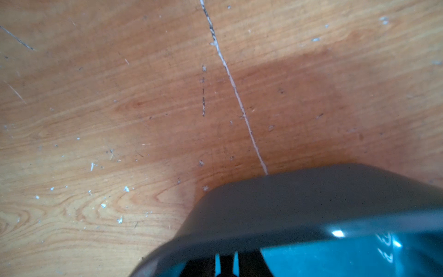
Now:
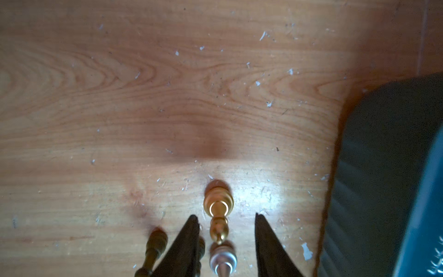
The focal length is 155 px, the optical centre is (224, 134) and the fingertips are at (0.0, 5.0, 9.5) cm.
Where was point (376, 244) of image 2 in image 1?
out of view
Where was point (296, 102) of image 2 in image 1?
[142, 214]
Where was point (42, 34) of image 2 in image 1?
out of view
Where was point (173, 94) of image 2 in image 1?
[46, 228]
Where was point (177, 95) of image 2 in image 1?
[49, 228]
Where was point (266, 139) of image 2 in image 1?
[130, 251]
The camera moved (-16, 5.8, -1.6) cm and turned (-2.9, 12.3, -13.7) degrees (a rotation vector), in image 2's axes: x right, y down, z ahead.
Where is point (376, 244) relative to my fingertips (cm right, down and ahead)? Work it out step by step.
In image 1: out of view, so can't triangulate
Estimated depth ~ 8.9 cm
Right of the camera ~ 8.7 cm
Down from the camera ~ 5.9 cm
From the fingertips = (right, down, depth) - fingertips = (8.7, 5.9, 8.9) - (0.0, 5.0, 9.5) = (8.7, 0.9, -0.6) cm
Would the fingertips close on that exact spot? no
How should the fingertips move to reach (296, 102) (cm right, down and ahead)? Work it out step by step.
In image 1: (142, 214)
Lens distortion: small
Without the rotation = (142, 214) rotated by (2.9, -12.3, 13.7) degrees = (77, 188)
Disparity in x = 77 - 296 = -219 px
Pixels from centre = 77 - 224 = -147 px
Depth = (focal length * move right - pixels from centre * move ahead) / disparity = (155 * (-16) - (-147) * (-1.6)) / (-219) = (-2480 - 235.2) / (-219) = -2715.2 / (-219) = 12.4 cm
Right of the camera ~ 5.8 cm
Down from the camera ~ -2.4 cm
From the fingertips = (right, down, depth) - fingertips = (5.8, -2.4, 12.4) - (0.0, 5.0, 9.5) = (5.8, -7.4, 2.9) cm
Would the fingertips close on that exact spot? no
